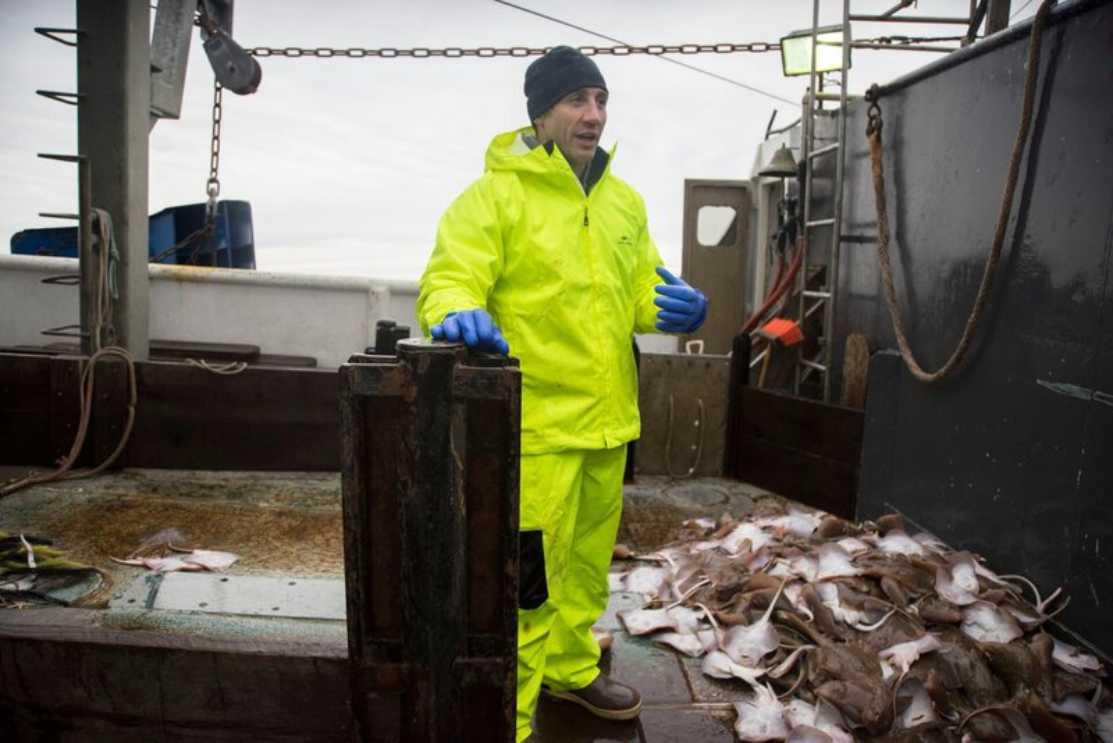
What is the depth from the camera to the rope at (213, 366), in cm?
450.0
